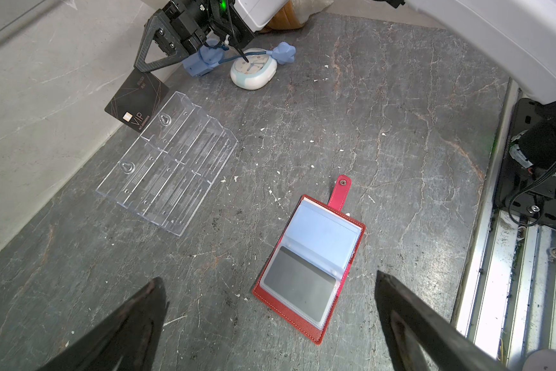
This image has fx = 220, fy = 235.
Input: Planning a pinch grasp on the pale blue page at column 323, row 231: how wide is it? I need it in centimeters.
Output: Best guess: 5.9 cm.
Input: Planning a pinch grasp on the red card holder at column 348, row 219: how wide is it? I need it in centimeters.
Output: Best guess: 10.6 cm.
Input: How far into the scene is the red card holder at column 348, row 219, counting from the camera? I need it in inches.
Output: That's 12.7 in.
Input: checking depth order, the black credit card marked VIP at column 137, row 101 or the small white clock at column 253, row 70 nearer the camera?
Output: The nearer one is the black credit card marked VIP.
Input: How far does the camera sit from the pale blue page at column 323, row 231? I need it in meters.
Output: I'd say 0.320 m.
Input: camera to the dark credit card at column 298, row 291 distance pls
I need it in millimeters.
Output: 289 mm, roughly.
